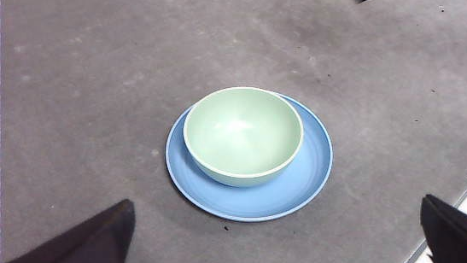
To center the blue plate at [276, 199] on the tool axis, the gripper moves 0.2 inches to the left and 7.0 inches down.
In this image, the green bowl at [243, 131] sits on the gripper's left.
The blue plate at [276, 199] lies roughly 13.0 inches from the fingertips.
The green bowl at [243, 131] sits 20.2 inches from the camera.
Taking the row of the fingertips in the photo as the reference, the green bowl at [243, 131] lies above it.
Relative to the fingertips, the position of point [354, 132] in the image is higher.
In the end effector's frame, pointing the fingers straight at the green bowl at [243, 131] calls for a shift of 1.9 inches to the left and 5.1 inches down.
